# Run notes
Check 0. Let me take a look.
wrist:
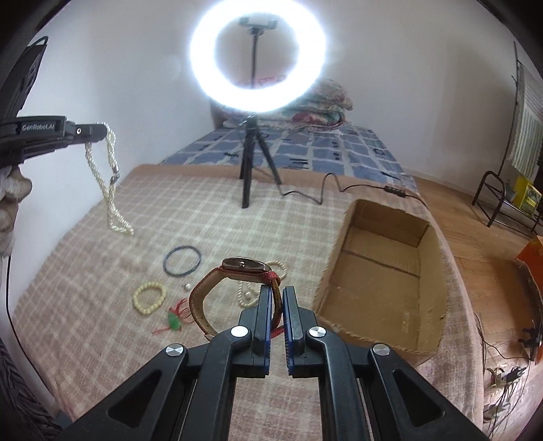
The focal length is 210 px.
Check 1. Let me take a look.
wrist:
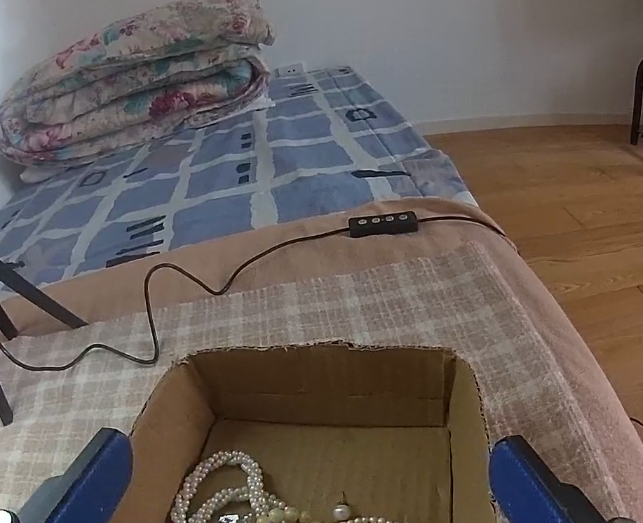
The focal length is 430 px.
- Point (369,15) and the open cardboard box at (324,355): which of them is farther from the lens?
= point (369,15)
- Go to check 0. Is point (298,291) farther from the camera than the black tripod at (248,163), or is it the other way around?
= black tripod at (248,163)
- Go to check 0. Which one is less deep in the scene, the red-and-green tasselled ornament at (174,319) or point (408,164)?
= red-and-green tasselled ornament at (174,319)
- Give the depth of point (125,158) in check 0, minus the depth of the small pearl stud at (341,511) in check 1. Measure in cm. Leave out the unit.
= 36.3
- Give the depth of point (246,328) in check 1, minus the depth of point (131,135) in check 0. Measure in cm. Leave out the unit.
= -21.4
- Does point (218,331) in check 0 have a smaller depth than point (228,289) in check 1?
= Yep.
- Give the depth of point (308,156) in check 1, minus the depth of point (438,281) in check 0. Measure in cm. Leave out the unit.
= 45.8
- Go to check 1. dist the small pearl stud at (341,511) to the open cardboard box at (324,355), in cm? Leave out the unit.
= 8.7
